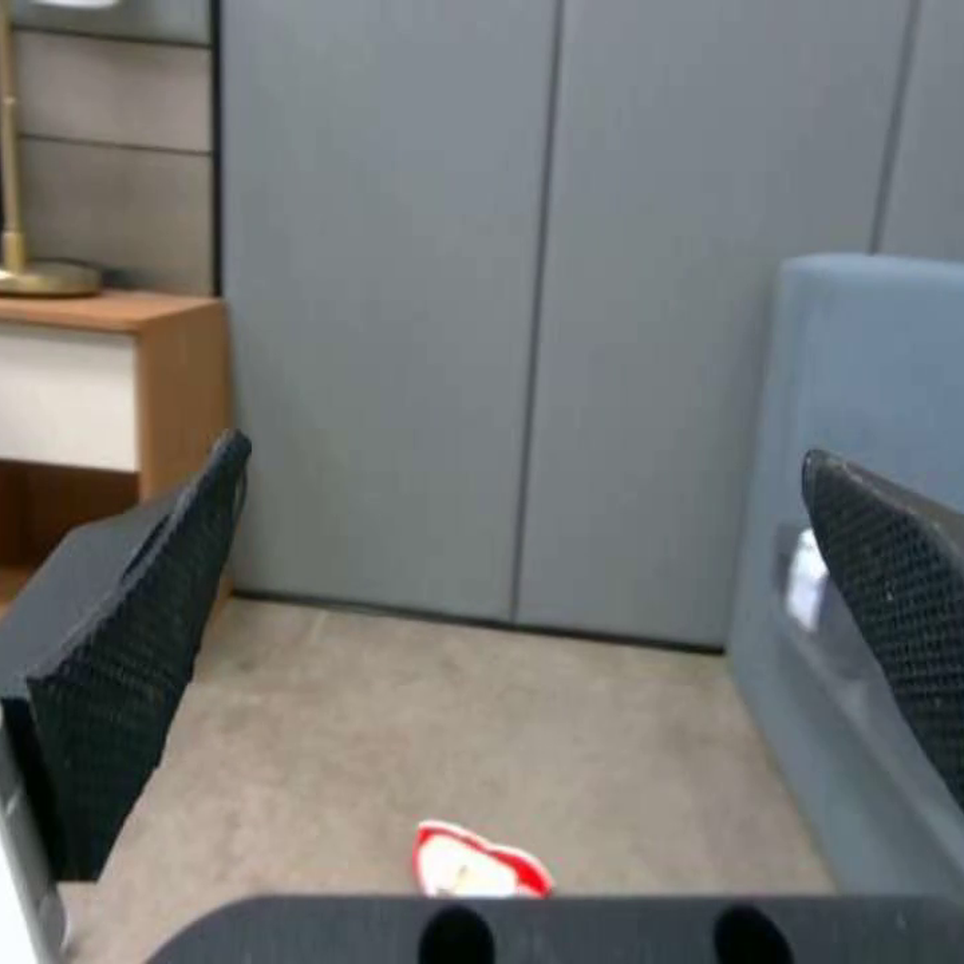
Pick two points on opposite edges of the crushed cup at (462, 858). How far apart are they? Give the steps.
Physical span ~ 14.2 cm
Edges: (412, 857), (539, 861)
Apparent span = sqrt((539 - 412)**2 + (861 - 857)**2) = 127 px
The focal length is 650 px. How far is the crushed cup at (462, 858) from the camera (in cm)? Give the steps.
Distance from the camera = focal length * physical span / apparent span = 650 * 14.2 / 127 = 72.7 cm
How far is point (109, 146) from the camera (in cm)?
110.0
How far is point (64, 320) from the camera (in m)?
0.84
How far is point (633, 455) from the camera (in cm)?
117.6
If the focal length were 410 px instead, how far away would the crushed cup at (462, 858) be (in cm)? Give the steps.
Distance from the camera = focal length * physical span / apparent span = 410 * 14.2 / 127 = 45.8 cm
